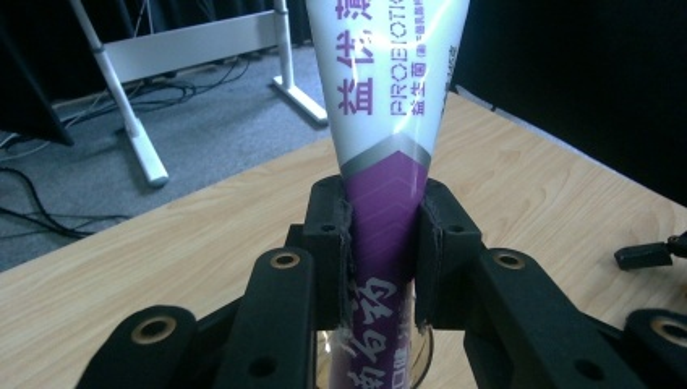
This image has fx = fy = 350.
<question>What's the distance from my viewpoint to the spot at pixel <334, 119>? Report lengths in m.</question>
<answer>0.09 m</answer>
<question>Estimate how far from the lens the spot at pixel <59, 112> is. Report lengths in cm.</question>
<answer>166 cm</answer>
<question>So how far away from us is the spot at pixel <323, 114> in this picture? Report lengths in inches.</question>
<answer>65 in</answer>
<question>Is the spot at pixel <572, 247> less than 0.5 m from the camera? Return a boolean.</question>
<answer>True</answer>
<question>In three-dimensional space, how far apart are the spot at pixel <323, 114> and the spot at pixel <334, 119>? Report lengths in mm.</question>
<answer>1602 mm</answer>
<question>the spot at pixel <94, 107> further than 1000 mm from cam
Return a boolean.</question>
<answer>True</answer>
